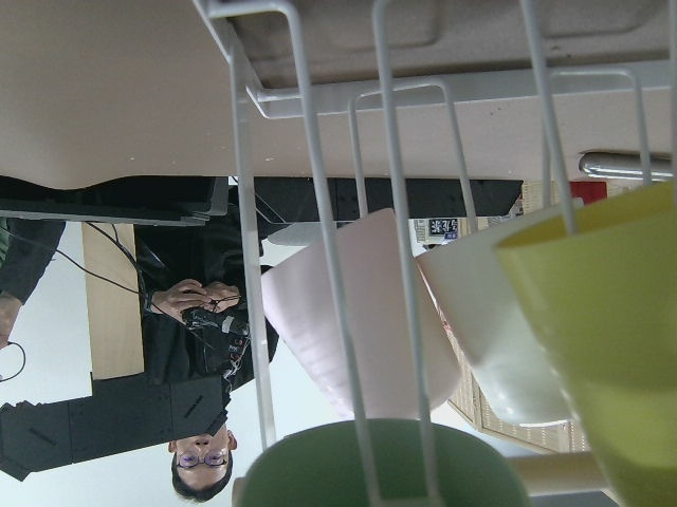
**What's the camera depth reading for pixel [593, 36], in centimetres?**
The depth of pixel [593, 36] is 20.7 cm.

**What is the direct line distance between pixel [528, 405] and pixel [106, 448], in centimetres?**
The vector from pixel [528, 405] to pixel [106, 448] has a length of 96.4 cm.

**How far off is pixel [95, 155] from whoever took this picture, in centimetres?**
Judging by eye, pixel [95, 155] is 34.7 cm from the camera.

